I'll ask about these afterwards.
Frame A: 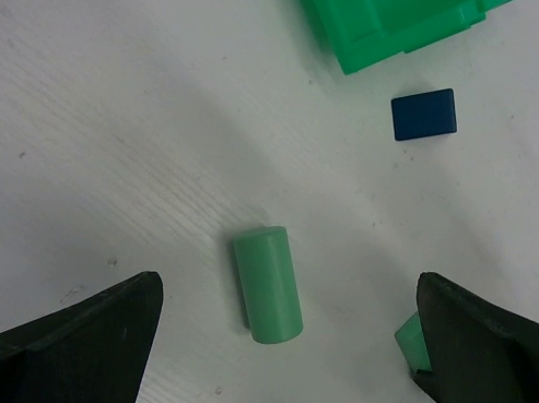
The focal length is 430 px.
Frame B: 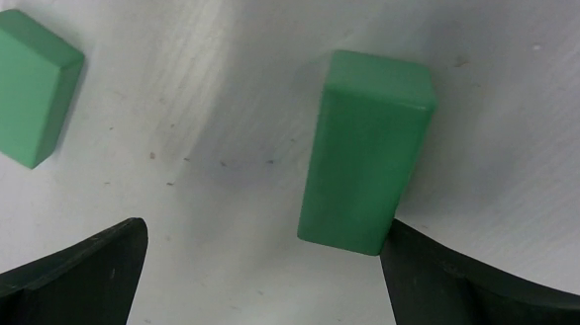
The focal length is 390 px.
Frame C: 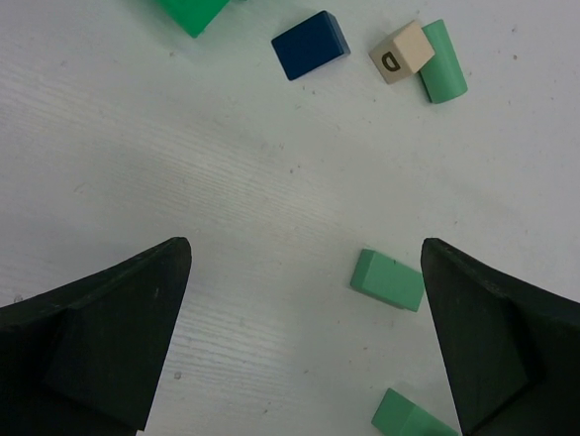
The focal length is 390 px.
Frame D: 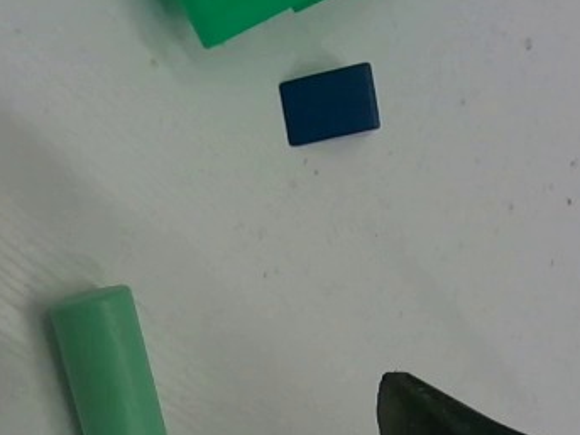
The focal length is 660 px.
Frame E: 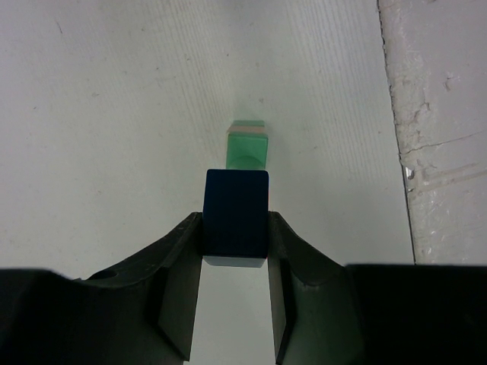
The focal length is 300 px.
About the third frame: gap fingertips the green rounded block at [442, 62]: 22 centimetres
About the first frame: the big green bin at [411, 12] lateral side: Right
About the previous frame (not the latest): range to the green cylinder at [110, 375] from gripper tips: 8 centimetres
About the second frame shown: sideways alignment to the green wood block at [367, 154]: 3 centimetres to the right
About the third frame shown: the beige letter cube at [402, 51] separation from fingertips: 19 centimetres
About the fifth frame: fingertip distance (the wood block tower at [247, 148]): 8 centimetres
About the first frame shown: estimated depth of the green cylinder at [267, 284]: 22 centimetres
